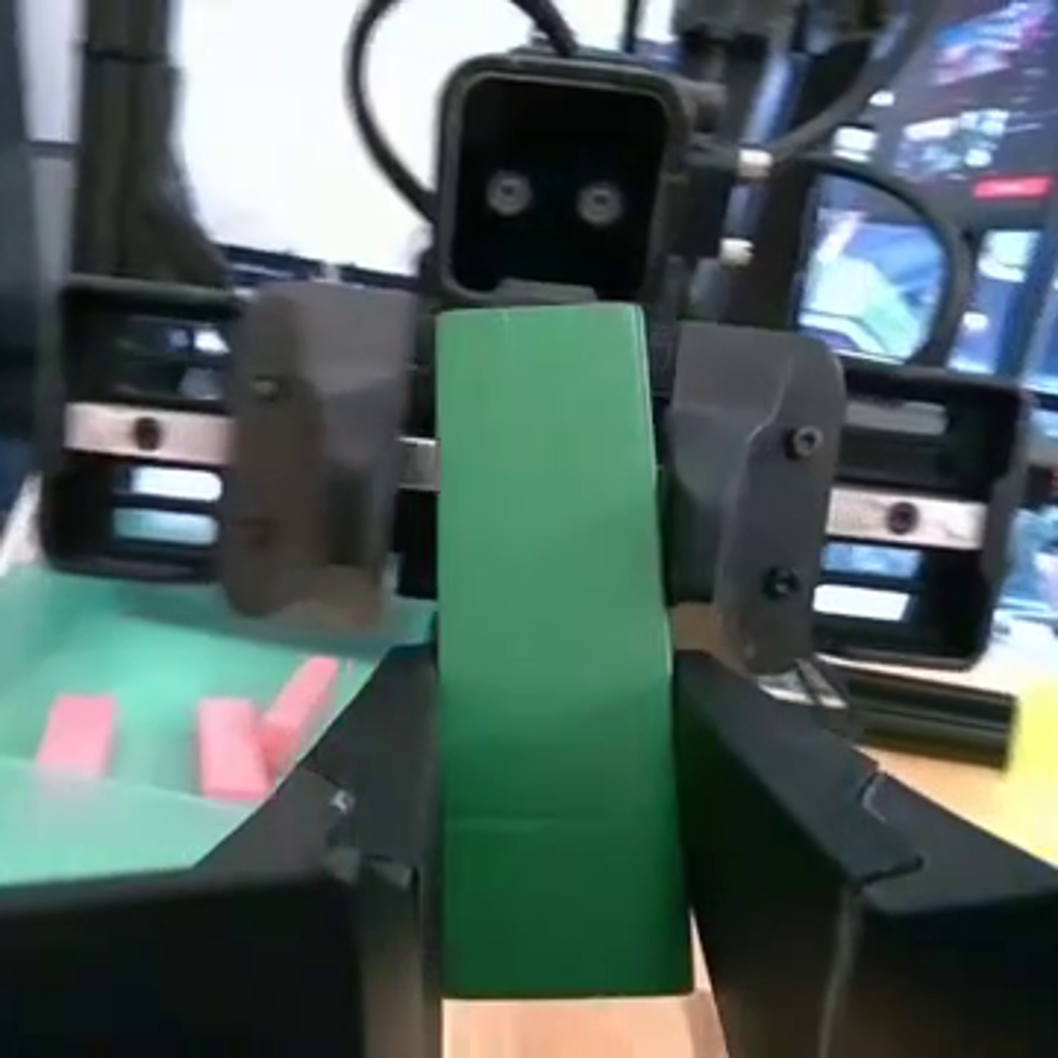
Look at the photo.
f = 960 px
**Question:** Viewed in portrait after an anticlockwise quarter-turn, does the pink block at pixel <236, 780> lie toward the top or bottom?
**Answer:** bottom

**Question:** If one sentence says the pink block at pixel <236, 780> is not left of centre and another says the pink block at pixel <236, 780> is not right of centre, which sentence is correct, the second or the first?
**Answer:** the second

